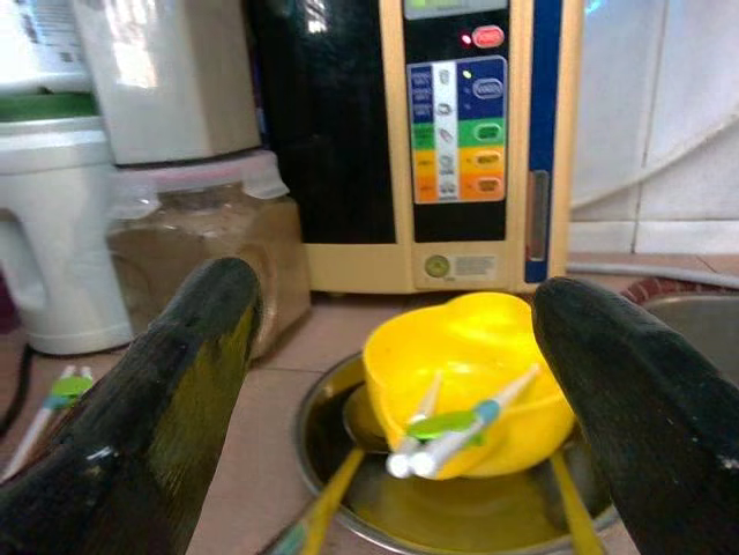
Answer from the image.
### From the camera's point of view, is pixel (430,147) or pixel (664,454) farther away?
pixel (430,147)

### Distance of pixel (447,523) from the lens? In inches, please.
7.8 in

### Need the farther of pixel (553,254) and pixel (424,522) from the camera.
pixel (553,254)

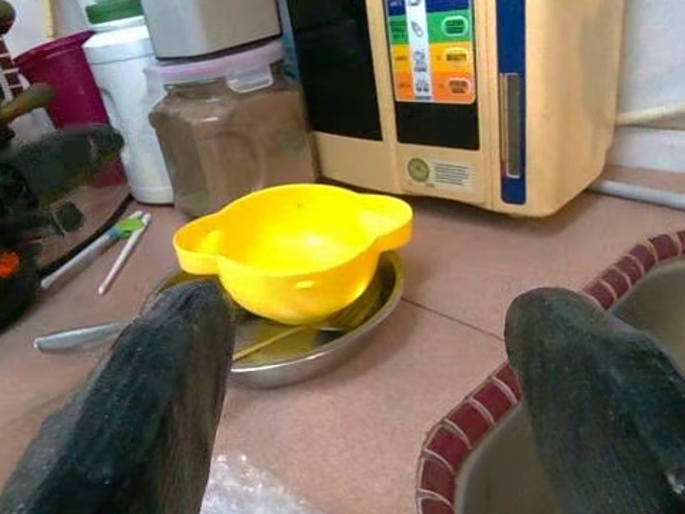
### From the camera's point of view, is pixel (281,401) or pixel (0,83) farther away?
pixel (0,83)

### Distance of pixel (238,478) from the lens? In inches, please.
8.2 in

### Need the farther of pixel (403,314) and pixel (278,128) from the camera.
pixel (278,128)

